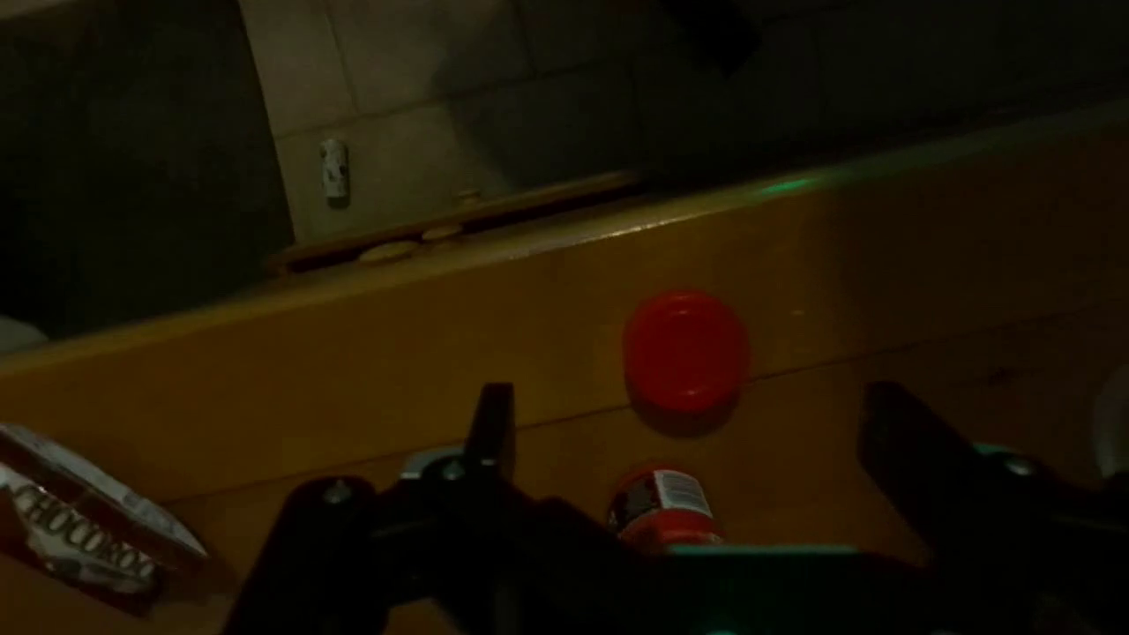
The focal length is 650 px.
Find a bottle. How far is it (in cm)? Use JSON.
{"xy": [663, 509], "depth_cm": 26.8}
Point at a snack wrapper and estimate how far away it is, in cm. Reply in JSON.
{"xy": [88, 520], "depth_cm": 27.3}
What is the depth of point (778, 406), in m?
0.31
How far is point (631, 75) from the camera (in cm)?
114.9
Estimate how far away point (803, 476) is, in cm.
31.8
